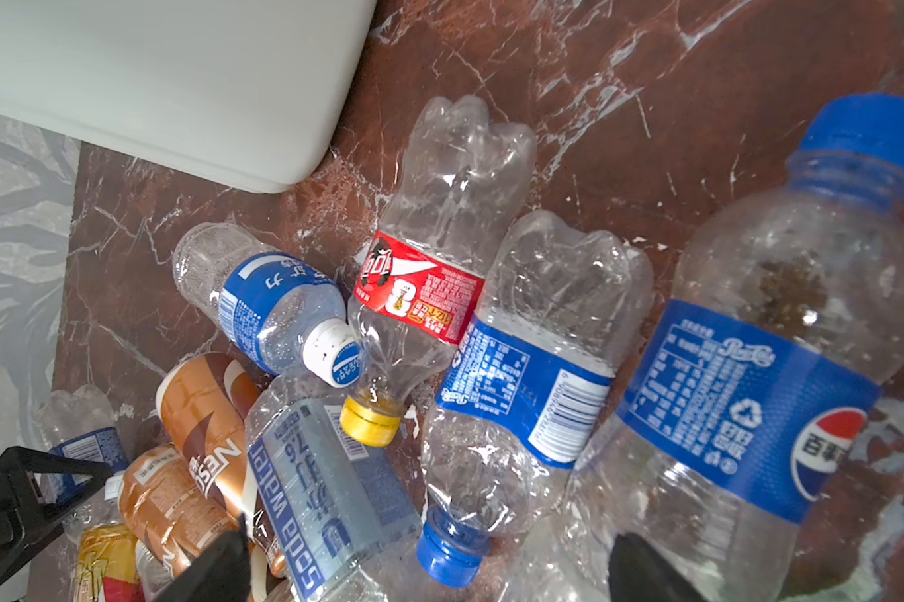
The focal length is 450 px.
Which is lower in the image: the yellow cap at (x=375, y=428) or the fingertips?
In the image, the fingertips appear lower than the yellow cap at (x=375, y=428).

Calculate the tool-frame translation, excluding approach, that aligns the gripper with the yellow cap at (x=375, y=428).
The gripper should go 2.1 centimetres left and 6.6 centimetres down.

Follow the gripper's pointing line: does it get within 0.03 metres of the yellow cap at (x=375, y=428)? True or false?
false

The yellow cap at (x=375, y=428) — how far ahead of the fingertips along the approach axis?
10.9 centimetres along the approach axis.

